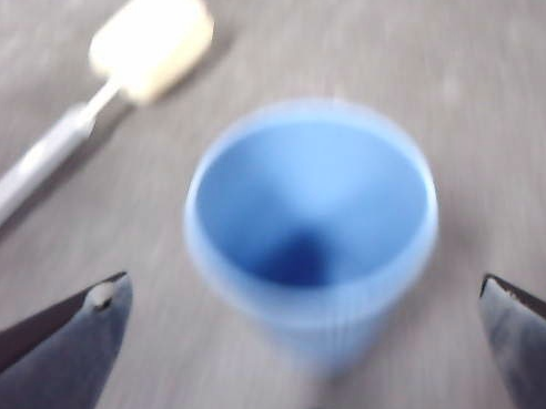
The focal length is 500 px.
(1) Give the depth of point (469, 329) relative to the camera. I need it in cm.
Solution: 24 cm
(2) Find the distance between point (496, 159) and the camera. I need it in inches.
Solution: 11 in
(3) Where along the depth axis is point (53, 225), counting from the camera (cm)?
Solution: 30 cm
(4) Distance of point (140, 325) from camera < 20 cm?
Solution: no
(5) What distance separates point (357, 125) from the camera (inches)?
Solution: 7 in
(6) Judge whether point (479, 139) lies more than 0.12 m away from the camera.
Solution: yes
